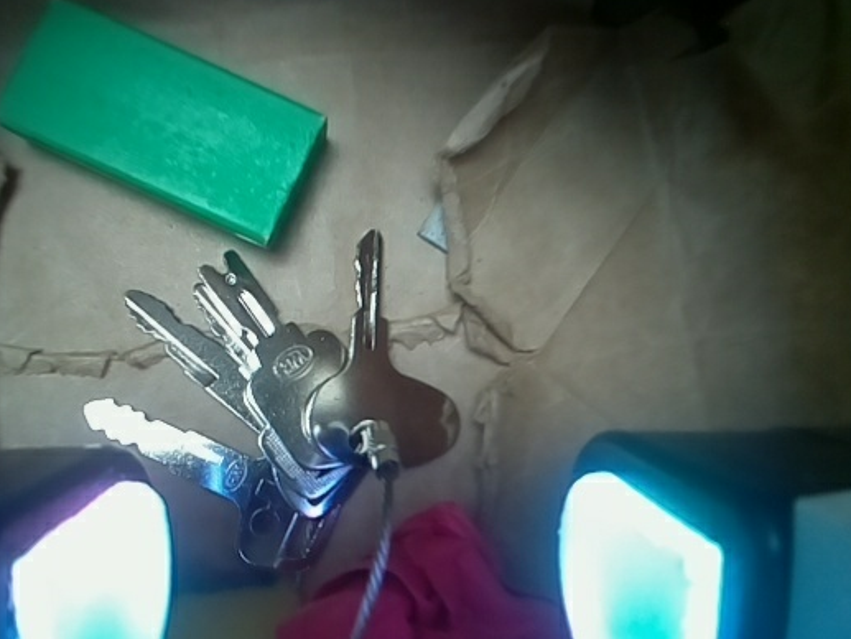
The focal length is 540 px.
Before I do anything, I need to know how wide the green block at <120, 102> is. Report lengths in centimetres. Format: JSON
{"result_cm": 3}
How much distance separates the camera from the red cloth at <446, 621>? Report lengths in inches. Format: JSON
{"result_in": 3}
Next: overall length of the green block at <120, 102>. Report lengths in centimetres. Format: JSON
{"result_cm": 6}
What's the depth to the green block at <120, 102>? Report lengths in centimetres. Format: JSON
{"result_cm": 11}
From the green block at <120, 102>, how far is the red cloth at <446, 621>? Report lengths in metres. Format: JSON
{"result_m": 0.11}
